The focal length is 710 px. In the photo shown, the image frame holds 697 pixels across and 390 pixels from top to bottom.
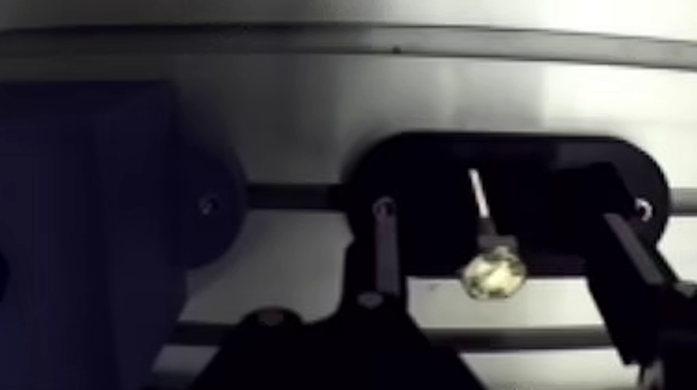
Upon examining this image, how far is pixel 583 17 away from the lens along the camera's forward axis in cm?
20.7

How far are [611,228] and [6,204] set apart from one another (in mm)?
145

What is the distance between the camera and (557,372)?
24.1 centimetres

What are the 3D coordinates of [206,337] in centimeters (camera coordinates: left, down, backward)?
(5.0, 5.0, -24.1)

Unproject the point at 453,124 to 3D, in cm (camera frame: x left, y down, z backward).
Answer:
(-3.2, -2.2, -21.7)

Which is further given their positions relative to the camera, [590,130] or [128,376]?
[590,130]

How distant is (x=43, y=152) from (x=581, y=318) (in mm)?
179

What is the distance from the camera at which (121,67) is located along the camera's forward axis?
0.21 metres

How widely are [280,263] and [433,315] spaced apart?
0.176 feet

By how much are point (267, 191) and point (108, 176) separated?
0.08m

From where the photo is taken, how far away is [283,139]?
22.0 cm

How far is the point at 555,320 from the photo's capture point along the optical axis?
0.768 feet

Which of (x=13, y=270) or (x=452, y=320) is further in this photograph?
(x=452, y=320)

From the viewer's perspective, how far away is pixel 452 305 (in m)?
0.23

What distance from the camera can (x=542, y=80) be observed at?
0.21 m

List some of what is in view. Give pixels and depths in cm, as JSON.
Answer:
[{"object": "bolt", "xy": [487, 270], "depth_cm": 17.7}]

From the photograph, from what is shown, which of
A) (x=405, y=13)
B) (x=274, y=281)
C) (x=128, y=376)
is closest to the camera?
(x=128, y=376)

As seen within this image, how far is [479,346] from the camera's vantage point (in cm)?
24.2
